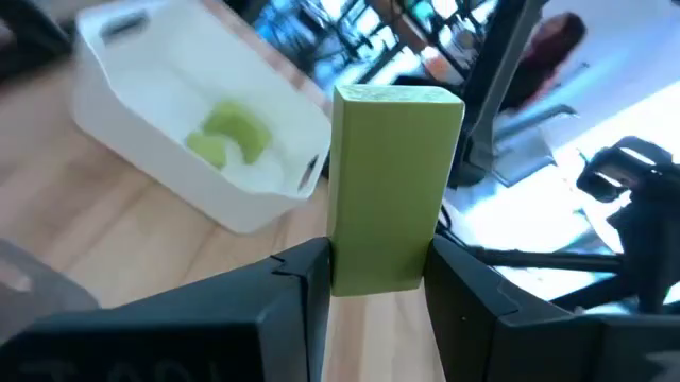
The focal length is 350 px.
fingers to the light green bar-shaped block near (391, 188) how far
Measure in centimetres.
It's 2.9 cm.
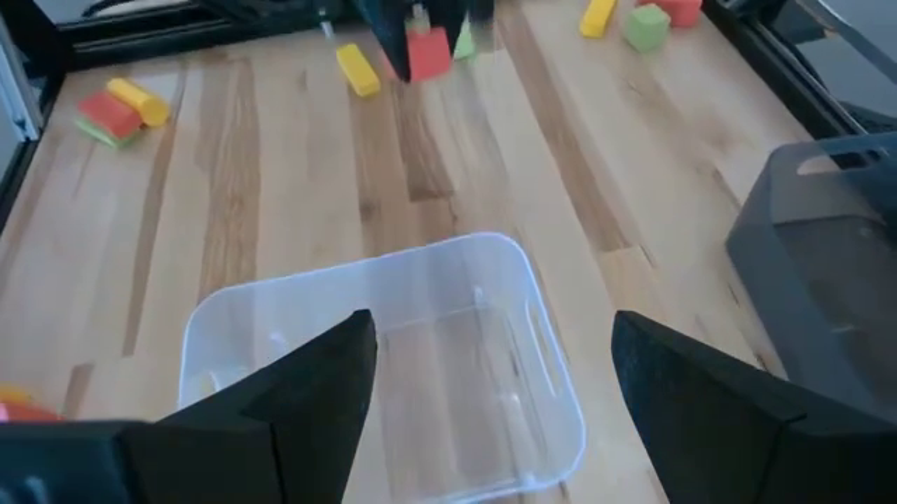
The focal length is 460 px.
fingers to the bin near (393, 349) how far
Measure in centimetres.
It's 22.5 cm.
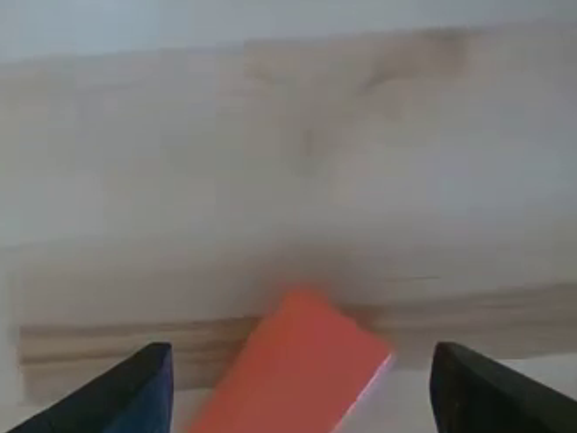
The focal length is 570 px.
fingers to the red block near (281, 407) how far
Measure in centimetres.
It's 3.6 cm.
